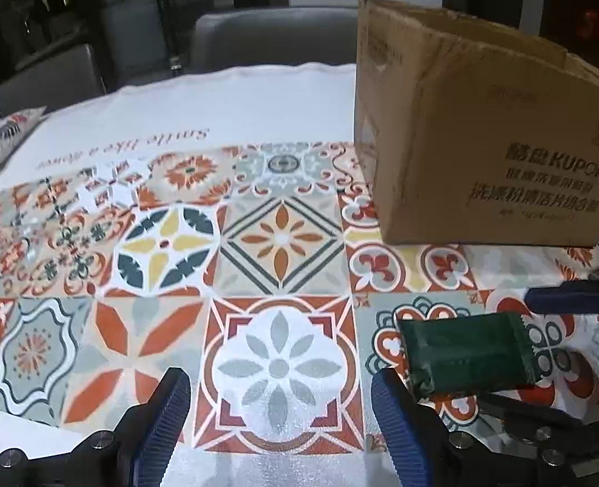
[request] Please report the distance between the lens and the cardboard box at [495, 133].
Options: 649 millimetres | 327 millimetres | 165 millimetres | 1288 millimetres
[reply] 165 millimetres
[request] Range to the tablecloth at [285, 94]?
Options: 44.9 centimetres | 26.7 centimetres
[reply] 44.9 centimetres
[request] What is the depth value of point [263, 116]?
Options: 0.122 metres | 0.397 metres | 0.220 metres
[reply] 0.397 metres
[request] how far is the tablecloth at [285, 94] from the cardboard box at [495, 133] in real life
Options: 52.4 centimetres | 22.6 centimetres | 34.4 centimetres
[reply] 34.4 centimetres
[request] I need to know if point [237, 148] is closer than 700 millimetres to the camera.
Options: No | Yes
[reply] Yes
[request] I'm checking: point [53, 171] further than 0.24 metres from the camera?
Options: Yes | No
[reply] Yes
